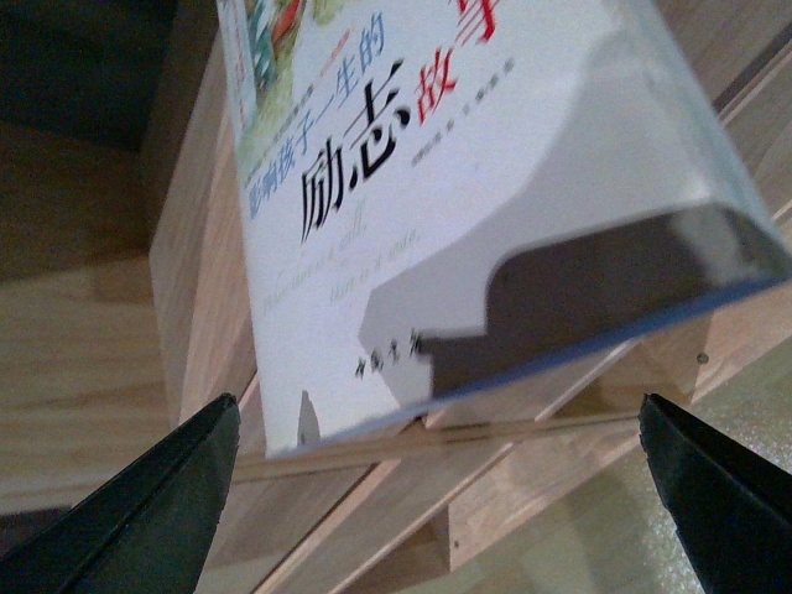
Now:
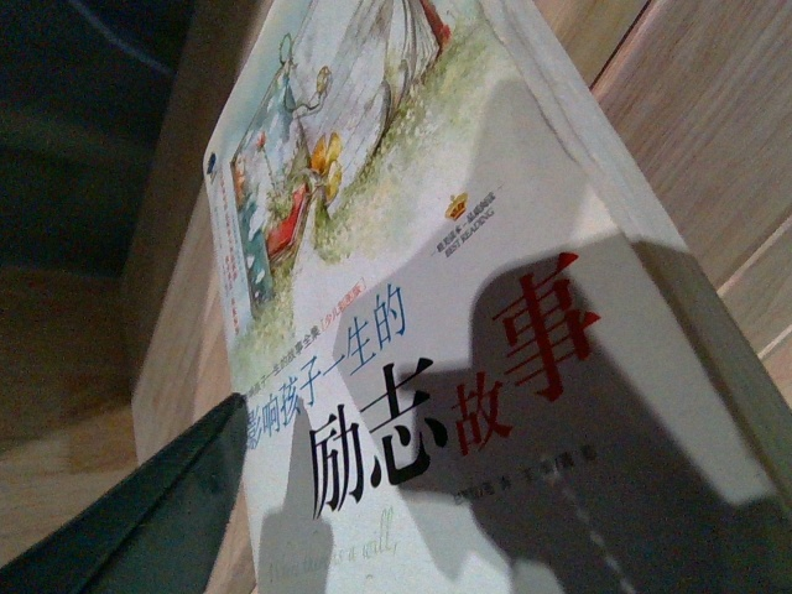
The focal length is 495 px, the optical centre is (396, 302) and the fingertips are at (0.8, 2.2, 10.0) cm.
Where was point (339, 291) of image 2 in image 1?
[332, 44]
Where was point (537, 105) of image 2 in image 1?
out of view
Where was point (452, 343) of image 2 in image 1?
[418, 37]
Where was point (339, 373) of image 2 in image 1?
[329, 113]
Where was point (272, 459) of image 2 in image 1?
[270, 216]
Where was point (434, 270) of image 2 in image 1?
out of view
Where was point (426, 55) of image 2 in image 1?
out of view
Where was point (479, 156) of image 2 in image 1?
out of view
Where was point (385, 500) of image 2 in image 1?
[359, 195]
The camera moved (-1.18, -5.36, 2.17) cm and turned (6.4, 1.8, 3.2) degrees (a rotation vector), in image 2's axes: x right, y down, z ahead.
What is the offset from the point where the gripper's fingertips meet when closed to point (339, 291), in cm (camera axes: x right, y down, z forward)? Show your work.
Match in image 1: (332, 44)
Lens distortion: small
Without the rotation = (332, 44) rotated by (-6.4, -1.8, -3.2) degrees = (307, 114)
Parallax in y = 114 − 291 = -177 px
Pixels from centre = 114 − 302 = -188 px
Depth = (focal length × move down − pixels from centre × move ahead) ÷ parallax = (495 × (-5.36) − (-188) × 2.17) ÷ (-177) = (-2653.2 − (-407.96)) ÷ (-177) = -2245.24 ÷ (-177) = 12.7 cm
Right of the camera = (x − centre x) × depth ÷ focal length = (339 − 396) × 12.7 ÷ 495 = -1.5 cm
Down from the camera = (y − centre y) × depth ÷ focal length = (291 − 302) × 12.7 ÷ 495 = -0.3 cm
Offset = (right, down, depth) − fingertips = (-1.5, -0.3, 12.7) − (0.8, 2.2, 10.0) = (-2.3, -2.5, 2.7) cm
Would the fingertips close on that exact spot? no
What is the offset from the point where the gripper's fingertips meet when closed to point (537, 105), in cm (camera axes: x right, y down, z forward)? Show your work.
Match in image 1: out of view, so can't triangulate
Estimated depth ≈ 8.3 cm
Right of the camera = (x − centre x) × depth ÷ focal length = (537 − 396) × 8.3 ÷ 495 = 2.4 cm
Down from the camera = (y − centre y) × depth ÷ focal length = (105 − 302) × 8.3 ÷ 495 = -3.3 cm
Offset = (right, down, depth) − fingertips = (2.4, -3.3, 8.3) − (0.8, 2.2, 10.0) = (1.6, -5.5, -1.7) cm
Would the fingertips close on that exact spot? no
